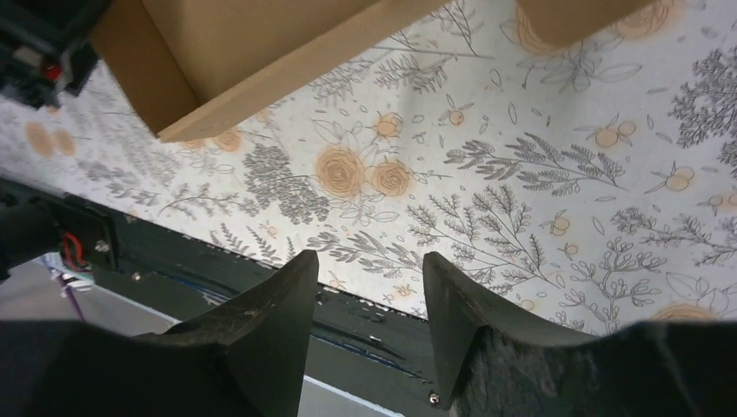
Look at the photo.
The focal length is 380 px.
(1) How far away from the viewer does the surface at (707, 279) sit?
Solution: It's 23.1 centimetres away.
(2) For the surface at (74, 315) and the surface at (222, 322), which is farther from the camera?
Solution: The surface at (74, 315) sits farther back.
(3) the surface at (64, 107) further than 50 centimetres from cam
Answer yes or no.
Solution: no
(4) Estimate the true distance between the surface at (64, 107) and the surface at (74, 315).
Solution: It's about 30.2 centimetres.
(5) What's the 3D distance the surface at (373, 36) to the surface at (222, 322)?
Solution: 19.1 centimetres
